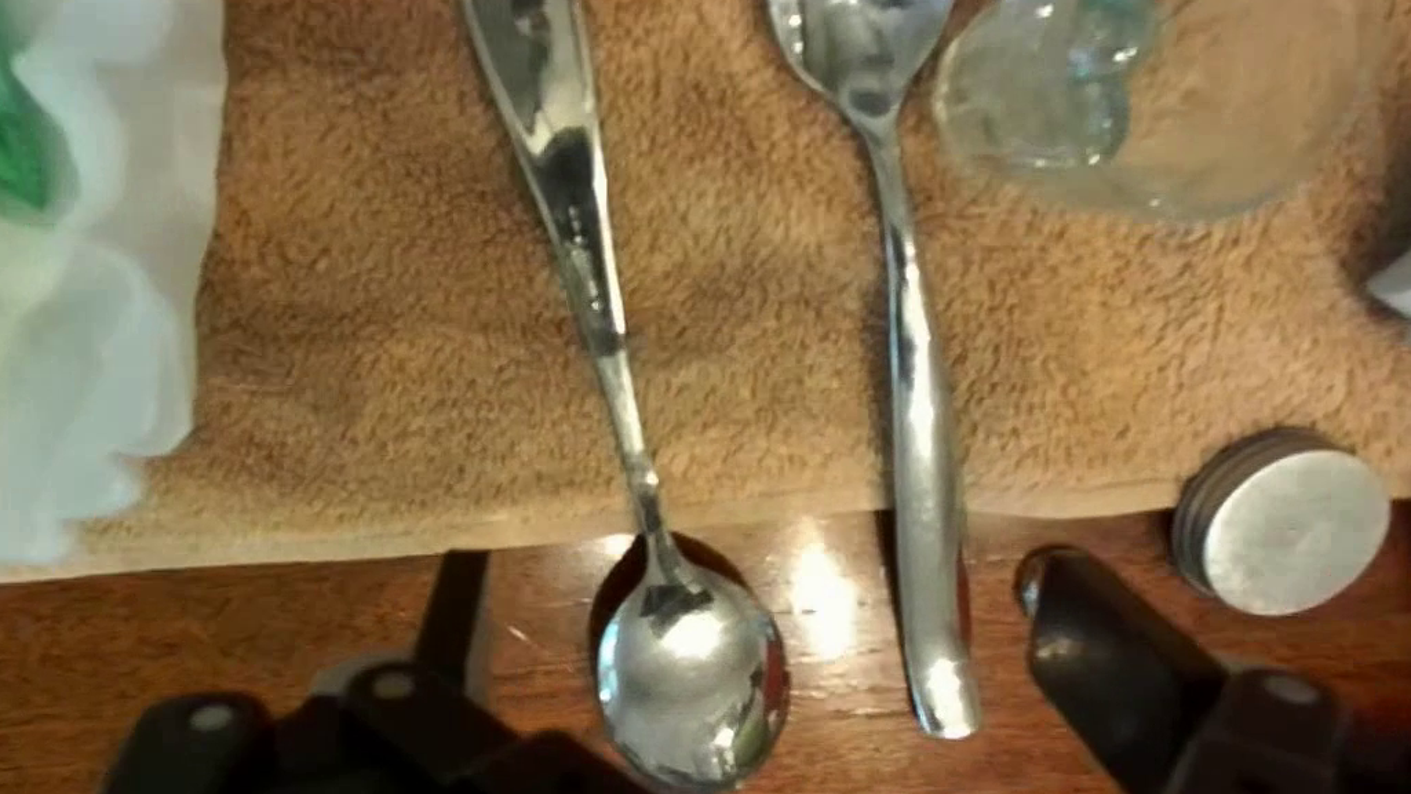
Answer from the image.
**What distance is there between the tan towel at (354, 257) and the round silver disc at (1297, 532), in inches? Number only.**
8.6

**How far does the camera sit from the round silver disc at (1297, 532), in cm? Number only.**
22.9

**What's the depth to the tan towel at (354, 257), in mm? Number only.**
208

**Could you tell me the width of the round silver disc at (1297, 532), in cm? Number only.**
4.5

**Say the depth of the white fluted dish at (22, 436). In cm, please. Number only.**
17.8

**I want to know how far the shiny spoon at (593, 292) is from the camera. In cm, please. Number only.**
20.9

